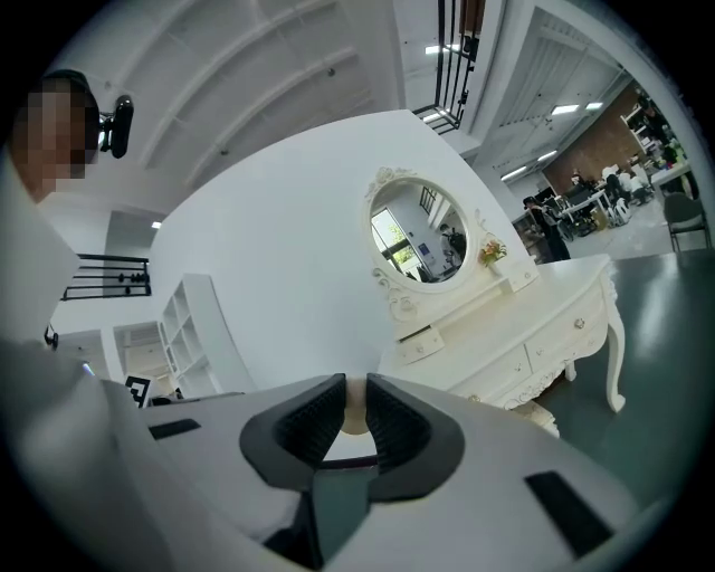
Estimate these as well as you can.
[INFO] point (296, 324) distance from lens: 96.7 cm
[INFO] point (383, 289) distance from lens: 85.3 cm
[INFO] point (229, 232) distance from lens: 111.6 cm
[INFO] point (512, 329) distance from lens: 39.8 cm
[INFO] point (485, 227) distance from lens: 68.9 cm
